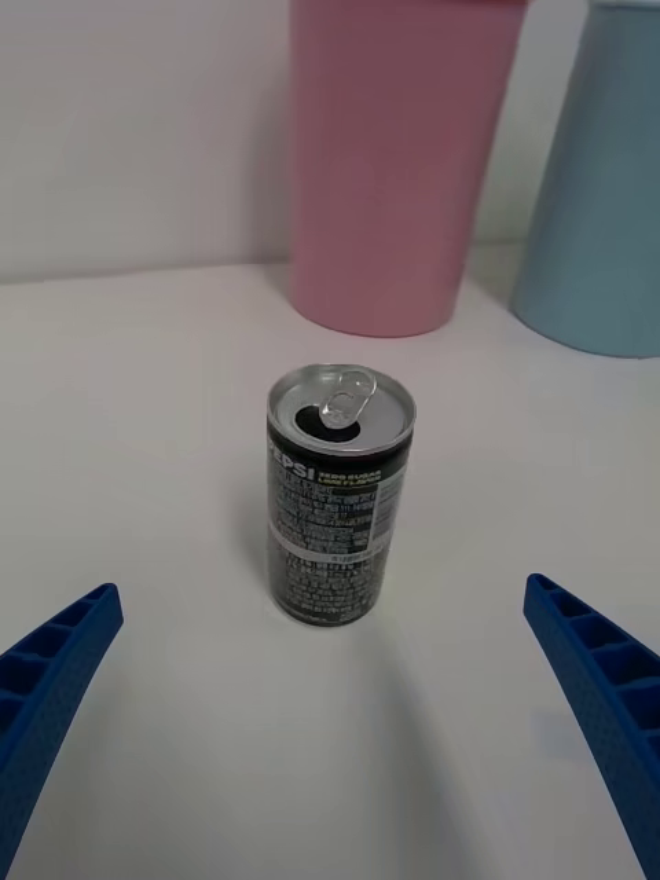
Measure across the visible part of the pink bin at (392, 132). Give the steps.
Actual size ~ 13.7 cm
Edge pixels: (294, 168), (484, 168)
Size in pixels = 484 - 294 = 190 px
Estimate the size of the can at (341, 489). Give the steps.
Actual size ~ 11.1 cm
Edge pixels: (341, 365), (341, 624)
Size in pixels = 624 - 365 = 259 px
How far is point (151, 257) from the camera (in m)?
0.51
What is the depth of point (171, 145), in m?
0.46
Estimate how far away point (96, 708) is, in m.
0.20
